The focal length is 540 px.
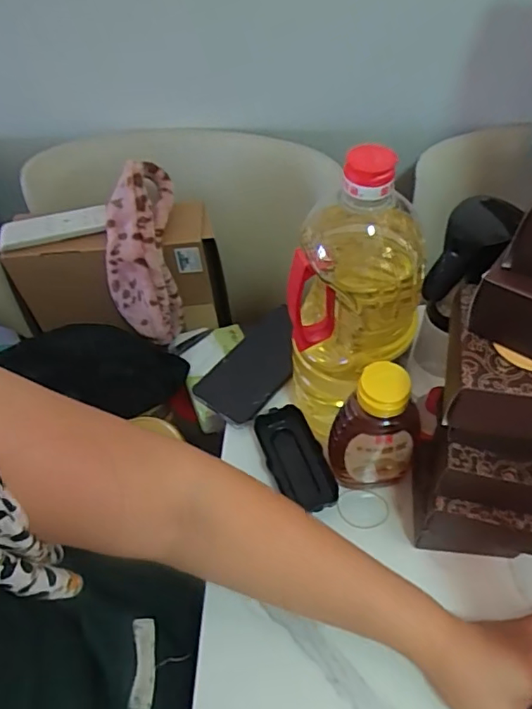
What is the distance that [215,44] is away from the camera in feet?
1.658

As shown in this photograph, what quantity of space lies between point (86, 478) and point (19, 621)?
10.0 centimetres

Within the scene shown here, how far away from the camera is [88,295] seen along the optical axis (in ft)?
2.415

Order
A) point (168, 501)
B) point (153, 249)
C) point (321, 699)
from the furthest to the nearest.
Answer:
1. point (153, 249)
2. point (321, 699)
3. point (168, 501)

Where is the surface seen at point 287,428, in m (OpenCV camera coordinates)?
(0.022, 0.074, 0.548)

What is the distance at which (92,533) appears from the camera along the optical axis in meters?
0.339

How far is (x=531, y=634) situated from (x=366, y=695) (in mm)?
133

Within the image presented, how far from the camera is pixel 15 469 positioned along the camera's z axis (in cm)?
28.9

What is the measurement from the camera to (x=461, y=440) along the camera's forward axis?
1.269 feet

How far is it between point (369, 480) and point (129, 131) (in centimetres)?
58.6

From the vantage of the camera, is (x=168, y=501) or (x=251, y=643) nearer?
(x=168, y=501)

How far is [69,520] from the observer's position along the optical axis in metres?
0.324

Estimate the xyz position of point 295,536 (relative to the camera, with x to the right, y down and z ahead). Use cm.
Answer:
(2.2, 13.2, 39.4)

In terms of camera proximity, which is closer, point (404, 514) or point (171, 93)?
point (404, 514)

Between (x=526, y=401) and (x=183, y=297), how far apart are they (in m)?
0.502

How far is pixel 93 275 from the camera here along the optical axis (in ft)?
2.292

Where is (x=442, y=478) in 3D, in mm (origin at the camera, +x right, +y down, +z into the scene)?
(129, 91, 396)

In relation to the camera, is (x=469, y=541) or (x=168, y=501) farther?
(x=469, y=541)

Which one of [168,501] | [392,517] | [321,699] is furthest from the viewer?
[392,517]

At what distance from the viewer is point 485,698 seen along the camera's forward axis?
38.1 centimetres

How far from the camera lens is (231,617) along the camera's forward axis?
457 millimetres

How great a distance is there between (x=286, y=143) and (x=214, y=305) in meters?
0.235

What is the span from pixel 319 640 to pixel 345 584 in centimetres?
8.9
